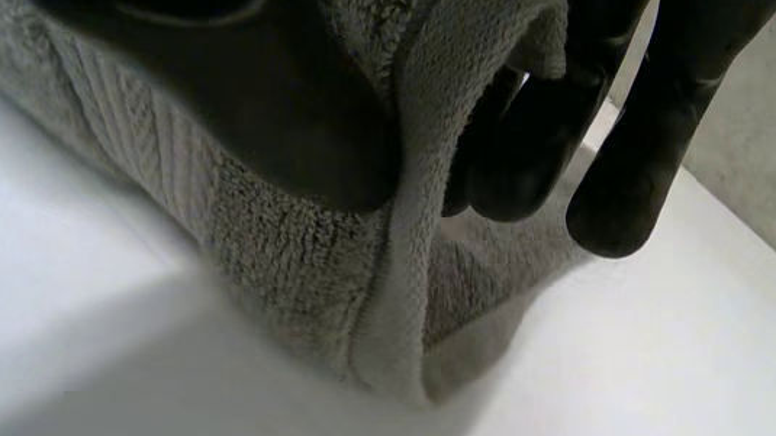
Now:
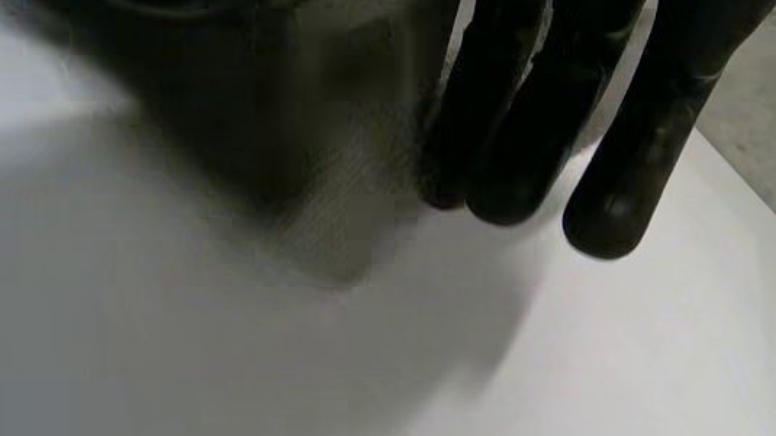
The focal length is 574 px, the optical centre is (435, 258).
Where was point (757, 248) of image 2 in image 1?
out of view
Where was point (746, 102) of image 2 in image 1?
out of view
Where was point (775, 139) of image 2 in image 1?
out of view
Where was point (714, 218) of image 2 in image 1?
out of view
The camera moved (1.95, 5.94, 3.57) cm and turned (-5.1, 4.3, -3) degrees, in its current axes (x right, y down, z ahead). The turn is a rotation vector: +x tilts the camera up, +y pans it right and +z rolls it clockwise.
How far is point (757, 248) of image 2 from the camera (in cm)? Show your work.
Match in image 1: out of view, so can't triangulate
Depth by eye ≈ 41.6 cm
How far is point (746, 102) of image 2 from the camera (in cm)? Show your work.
Match in image 1: out of view, so can't triangulate
Depth by eye ≈ 53.7 cm
